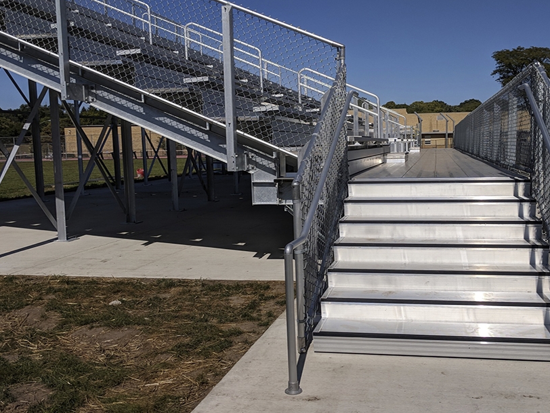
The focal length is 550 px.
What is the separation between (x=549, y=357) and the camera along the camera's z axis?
3.81 metres

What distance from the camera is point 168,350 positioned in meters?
4.57

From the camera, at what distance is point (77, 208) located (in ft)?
48.2

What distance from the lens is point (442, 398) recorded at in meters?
3.38

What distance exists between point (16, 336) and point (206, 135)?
3.14m

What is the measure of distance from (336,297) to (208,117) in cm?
315

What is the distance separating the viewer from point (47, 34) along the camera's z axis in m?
7.08

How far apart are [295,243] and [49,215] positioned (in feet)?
24.3

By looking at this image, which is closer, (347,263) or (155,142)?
(347,263)

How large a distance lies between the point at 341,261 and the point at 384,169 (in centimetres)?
370

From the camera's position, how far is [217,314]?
18.1ft

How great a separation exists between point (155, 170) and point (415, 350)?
30.9 m

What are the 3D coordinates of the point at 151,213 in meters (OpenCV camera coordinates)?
(-2.91, 0.17, 13.33)

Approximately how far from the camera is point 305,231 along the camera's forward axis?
12.6ft

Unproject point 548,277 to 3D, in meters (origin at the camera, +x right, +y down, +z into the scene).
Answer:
(2.23, 0.58, 4.37)

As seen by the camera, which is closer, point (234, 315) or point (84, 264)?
point (234, 315)

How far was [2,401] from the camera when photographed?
3.76 meters

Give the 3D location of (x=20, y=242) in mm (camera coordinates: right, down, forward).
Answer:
(-4416, 619, 9982)

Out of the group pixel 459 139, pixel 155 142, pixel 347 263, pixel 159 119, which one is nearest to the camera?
pixel 347 263

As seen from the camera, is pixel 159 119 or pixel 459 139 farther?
pixel 459 139

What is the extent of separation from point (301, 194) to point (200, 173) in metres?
12.1

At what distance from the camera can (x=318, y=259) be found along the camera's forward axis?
4723mm

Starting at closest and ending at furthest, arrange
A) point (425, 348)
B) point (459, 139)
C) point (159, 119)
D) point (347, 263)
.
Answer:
1. point (425, 348)
2. point (347, 263)
3. point (159, 119)
4. point (459, 139)
